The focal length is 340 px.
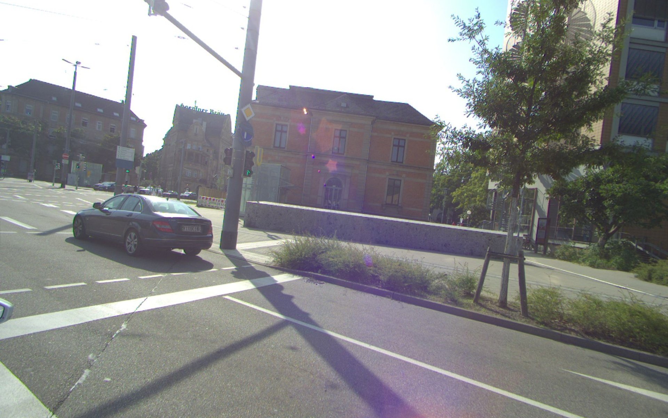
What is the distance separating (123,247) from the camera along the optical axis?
354 inches

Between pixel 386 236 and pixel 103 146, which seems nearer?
pixel 386 236

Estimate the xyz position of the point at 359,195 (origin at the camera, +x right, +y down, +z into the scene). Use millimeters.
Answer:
(2478, -2211, 34700)

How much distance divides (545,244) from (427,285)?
2052cm

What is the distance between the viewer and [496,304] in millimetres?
7195

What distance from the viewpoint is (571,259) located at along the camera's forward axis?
2143 cm

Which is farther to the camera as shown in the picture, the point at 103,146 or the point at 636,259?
the point at 103,146

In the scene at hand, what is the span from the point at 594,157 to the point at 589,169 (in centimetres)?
171

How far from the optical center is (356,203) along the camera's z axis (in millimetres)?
34743

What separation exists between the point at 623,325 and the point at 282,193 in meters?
24.0

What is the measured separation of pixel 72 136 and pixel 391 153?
66.8 meters

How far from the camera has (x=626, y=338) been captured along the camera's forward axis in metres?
5.70

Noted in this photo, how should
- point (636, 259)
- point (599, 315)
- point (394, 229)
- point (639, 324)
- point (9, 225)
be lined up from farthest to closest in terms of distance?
point (636, 259) > point (394, 229) > point (9, 225) > point (599, 315) > point (639, 324)

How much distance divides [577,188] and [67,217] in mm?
28650

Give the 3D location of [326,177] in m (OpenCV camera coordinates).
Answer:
(-0.95, -3.94, 34.74)

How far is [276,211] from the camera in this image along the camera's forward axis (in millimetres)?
18574

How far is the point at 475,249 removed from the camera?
17005 millimetres

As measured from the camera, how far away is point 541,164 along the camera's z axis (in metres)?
6.29

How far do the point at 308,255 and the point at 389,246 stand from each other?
8280mm

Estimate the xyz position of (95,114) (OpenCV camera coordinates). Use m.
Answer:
(-52.99, -22.15, 75.79)

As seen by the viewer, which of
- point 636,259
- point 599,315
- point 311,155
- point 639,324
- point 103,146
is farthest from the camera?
point 103,146

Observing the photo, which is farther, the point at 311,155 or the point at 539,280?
the point at 311,155

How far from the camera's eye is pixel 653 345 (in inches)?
217
